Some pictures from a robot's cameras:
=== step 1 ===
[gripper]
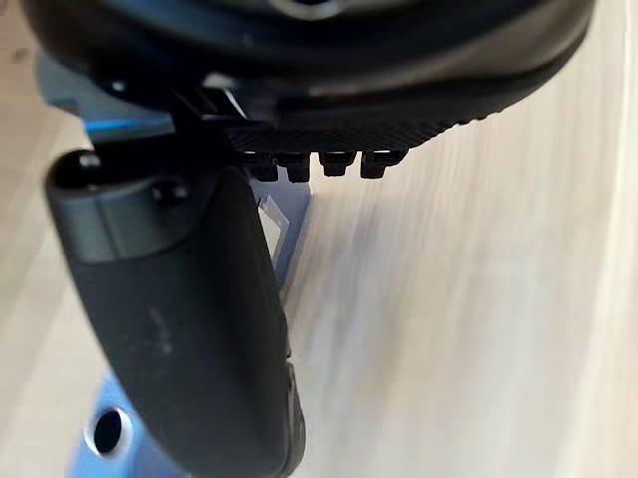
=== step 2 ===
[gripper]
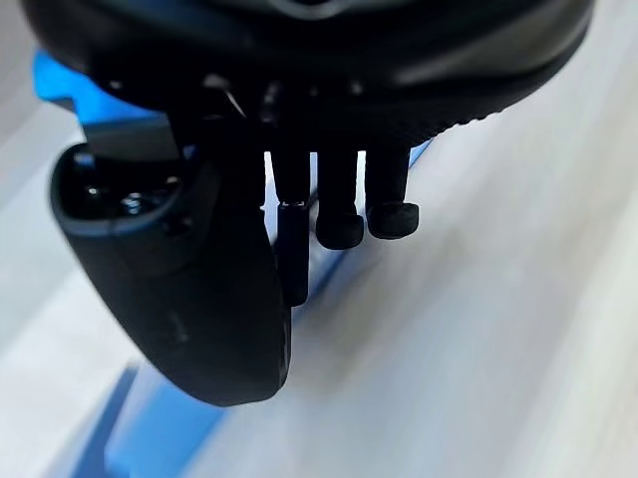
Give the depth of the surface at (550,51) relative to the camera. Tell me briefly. I'd say 4.7 centimetres.
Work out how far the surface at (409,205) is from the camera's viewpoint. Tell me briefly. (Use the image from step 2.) Estimated at 12.4 centimetres.
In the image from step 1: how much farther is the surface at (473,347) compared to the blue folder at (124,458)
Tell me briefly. My estimate is 4.1 centimetres.
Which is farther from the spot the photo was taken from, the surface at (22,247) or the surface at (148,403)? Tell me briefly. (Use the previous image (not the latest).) The surface at (22,247), by depth.
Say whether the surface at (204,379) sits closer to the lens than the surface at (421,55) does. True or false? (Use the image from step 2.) False.
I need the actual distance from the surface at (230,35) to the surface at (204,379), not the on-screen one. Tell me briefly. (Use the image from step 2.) My estimate is 6.6 centimetres.
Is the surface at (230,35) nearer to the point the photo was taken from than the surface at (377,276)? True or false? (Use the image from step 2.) True.
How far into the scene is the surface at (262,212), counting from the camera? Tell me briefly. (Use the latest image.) That's 6.5 centimetres.
